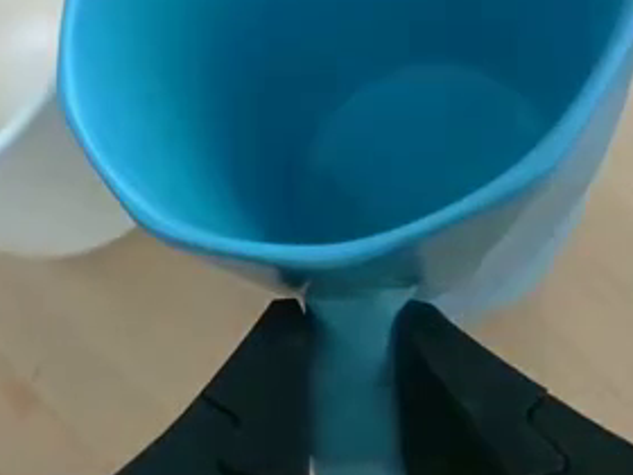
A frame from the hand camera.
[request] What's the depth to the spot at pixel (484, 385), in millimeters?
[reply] 78 mm.
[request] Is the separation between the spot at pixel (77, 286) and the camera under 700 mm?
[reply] Yes.
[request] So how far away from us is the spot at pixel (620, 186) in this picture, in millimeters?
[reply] 201 mm.
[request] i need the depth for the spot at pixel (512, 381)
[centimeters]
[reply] 8 cm.
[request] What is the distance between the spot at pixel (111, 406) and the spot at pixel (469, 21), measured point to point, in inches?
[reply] 11 in.
